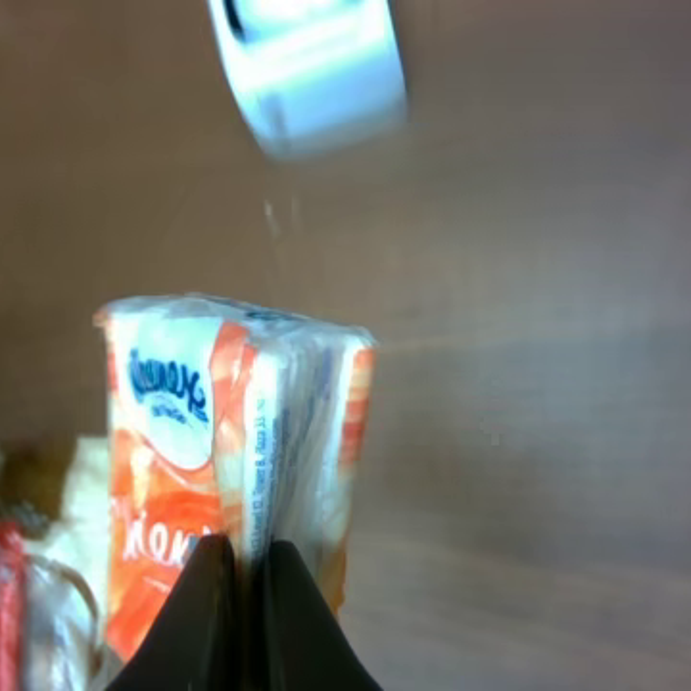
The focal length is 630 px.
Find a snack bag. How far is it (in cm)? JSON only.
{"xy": [237, 377], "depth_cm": 9.0}
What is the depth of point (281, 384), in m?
0.088
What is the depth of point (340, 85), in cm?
33.0
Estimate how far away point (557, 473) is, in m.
0.287
